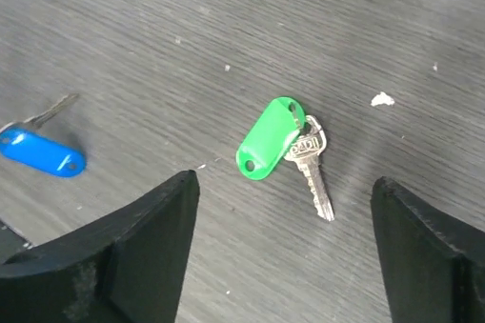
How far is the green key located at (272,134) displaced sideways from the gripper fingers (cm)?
left by 0.7 cm
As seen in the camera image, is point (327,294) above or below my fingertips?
below
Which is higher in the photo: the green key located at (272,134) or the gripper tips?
the green key located at (272,134)
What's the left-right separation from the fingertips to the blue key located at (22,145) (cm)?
left by 15.0 cm
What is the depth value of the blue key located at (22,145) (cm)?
approx. 23.3 cm
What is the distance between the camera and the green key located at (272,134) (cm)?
approx. 20.8 cm
